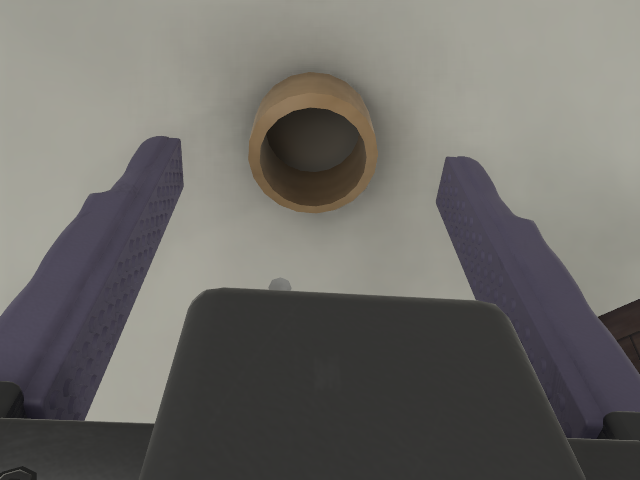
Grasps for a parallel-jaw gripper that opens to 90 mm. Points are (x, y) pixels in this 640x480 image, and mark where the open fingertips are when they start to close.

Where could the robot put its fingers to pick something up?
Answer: [[225, 136], [402, 132]]

